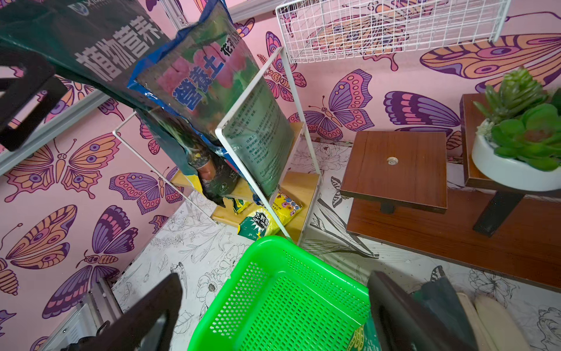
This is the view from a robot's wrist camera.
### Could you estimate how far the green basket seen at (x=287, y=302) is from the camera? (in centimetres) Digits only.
41.8

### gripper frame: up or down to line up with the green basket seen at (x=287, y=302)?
down

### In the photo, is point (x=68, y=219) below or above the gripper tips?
above

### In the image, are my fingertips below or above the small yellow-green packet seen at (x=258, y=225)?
below

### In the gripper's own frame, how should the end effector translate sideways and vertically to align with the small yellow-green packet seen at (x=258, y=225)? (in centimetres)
4.7 to the left, 24.3 down

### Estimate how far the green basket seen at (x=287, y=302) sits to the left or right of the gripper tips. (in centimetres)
2.3 to the right

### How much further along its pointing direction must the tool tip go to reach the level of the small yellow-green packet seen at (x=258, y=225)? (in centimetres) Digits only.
32.1

